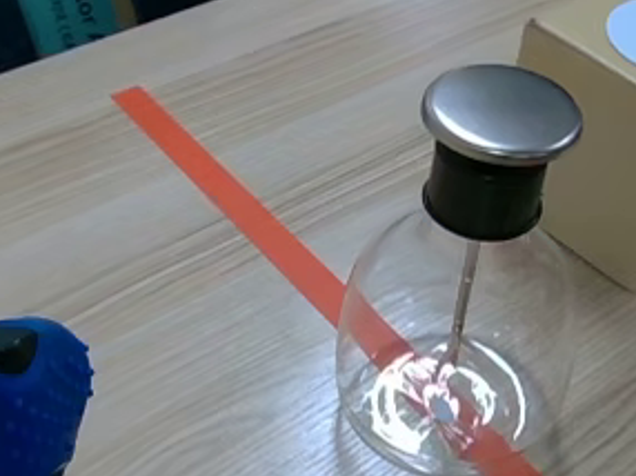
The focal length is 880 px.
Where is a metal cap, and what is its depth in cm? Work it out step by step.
Position in the image: (501, 114)
Endpoints: (423, 115), (581, 115)
Apparent span = 581 - 423 = 158 px
Real span ~ 4.8 cm
Depth = focal length * real span / apparent span = 880 * 4.8 / 158 = 26.7 cm
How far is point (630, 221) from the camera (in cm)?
40.8
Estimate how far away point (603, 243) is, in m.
0.429
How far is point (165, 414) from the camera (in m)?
0.373
